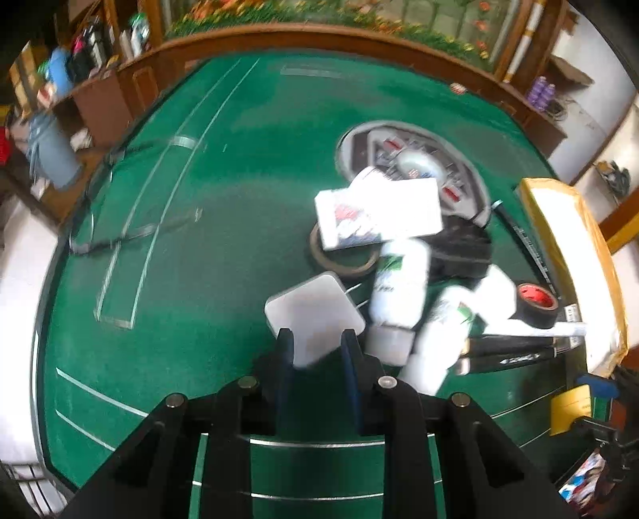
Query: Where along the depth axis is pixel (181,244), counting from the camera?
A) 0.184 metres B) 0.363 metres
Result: A
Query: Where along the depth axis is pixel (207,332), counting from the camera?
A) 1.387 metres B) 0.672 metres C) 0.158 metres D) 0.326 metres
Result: C
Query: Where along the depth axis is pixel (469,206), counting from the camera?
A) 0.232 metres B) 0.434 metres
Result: A
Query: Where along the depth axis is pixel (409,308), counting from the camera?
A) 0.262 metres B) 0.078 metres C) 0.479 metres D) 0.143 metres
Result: D
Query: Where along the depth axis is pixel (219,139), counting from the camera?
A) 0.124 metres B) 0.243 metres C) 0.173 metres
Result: B
